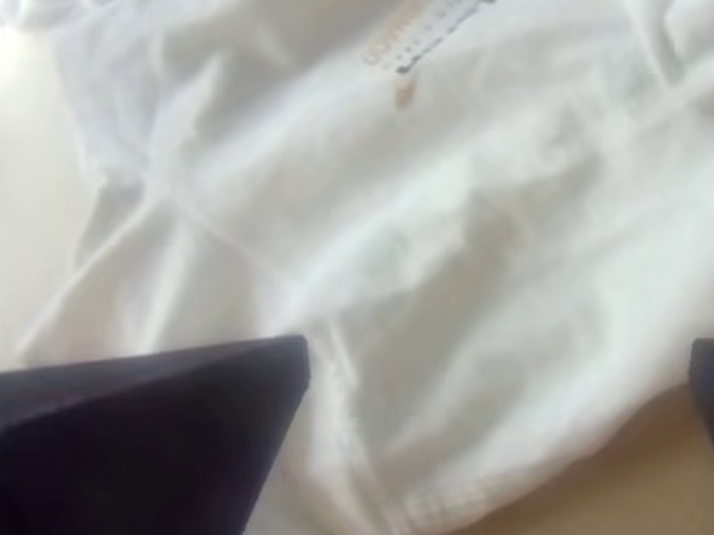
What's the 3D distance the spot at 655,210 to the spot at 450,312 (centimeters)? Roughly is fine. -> About 7 centimeters.
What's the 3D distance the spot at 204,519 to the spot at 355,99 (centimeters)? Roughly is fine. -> About 17 centimeters.
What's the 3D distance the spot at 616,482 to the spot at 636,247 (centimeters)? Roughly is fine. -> About 7 centimeters.
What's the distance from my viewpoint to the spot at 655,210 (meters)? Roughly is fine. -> About 0.17 meters from the camera.
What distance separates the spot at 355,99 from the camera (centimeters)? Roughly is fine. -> 22 centimeters.
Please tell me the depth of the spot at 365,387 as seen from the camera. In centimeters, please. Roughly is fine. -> 18 centimeters from the camera.
